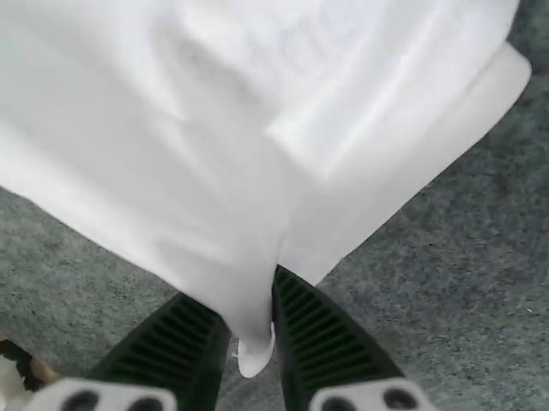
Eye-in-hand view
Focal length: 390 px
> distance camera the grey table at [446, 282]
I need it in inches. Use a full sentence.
The grey table at [446, 282] lies at roughly 6.9 in from the camera.
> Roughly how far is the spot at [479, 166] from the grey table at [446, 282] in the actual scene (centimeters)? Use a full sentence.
The grey table at [446, 282] lies at a distance from the spot at [479, 166] of about 5.6 cm.
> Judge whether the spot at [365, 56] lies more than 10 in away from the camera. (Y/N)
N
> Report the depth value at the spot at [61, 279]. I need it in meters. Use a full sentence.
The z-distance from the camera to the spot at [61, 279] is 0.190 m.
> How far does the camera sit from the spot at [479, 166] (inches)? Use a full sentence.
Relative to the camera, the spot at [479, 166] sits at a depth of 5.8 in.
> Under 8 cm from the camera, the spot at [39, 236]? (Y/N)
N
